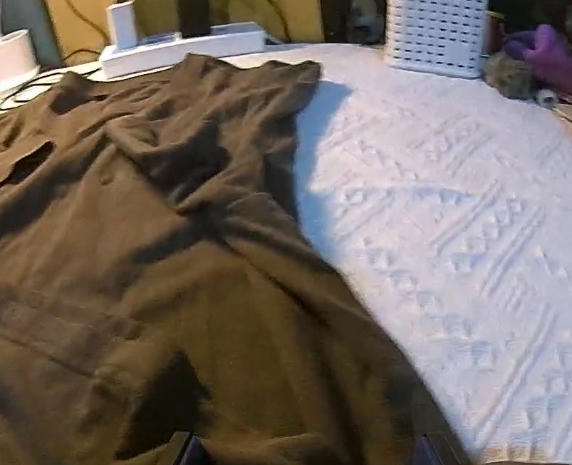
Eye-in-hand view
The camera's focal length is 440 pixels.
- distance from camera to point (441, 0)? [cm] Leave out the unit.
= 36.5
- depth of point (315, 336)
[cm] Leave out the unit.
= 15.8
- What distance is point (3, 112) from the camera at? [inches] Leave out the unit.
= 17.0
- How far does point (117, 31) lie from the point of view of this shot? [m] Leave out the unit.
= 0.452
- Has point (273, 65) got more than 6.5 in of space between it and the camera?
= Yes.
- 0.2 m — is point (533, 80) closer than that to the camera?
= No.
